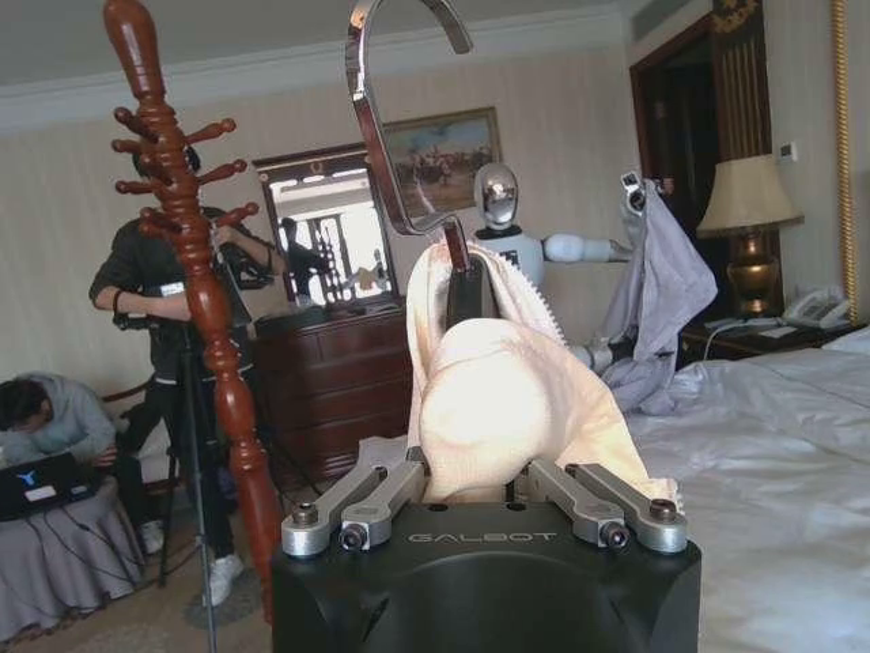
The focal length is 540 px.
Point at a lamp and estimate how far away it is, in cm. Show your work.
Position in the image: (751, 204)
Edges: (731, 285), (771, 155)
Apparent size = √((771 − 731)² + (285 − 155)²) = 136 px
Physical size ≈ 59.7 cm
Distance from the camera = focal length × physical size ÷ apparent size = 540 × 59.7 ÷ 136 = 237.0 cm
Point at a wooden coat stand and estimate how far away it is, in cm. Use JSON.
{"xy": [180, 223], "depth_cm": 109.9}
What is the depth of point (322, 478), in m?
3.186
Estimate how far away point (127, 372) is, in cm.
339.6
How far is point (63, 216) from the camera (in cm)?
320.3
